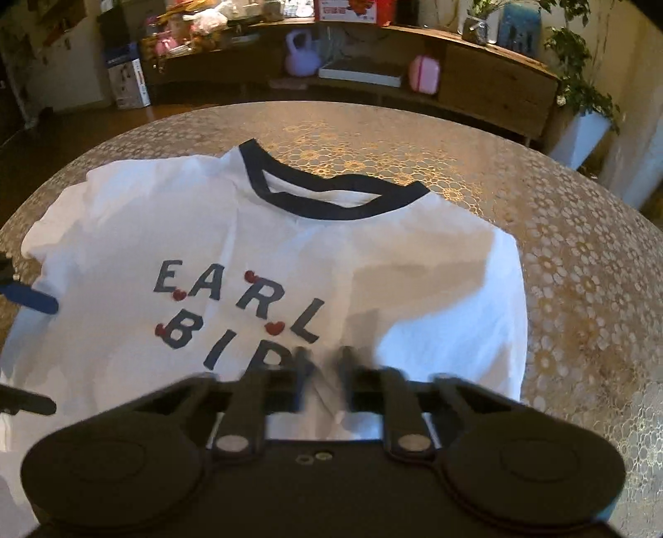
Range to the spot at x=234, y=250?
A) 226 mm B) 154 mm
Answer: A) 226 mm
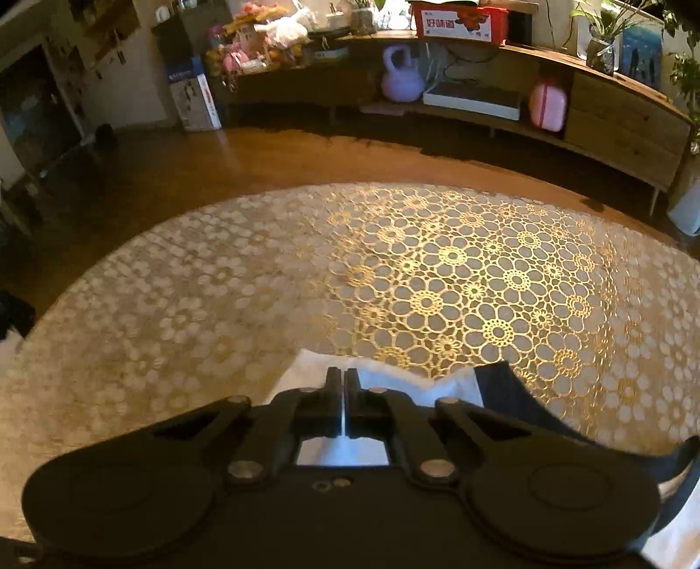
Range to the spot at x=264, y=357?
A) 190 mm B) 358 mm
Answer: A) 190 mm
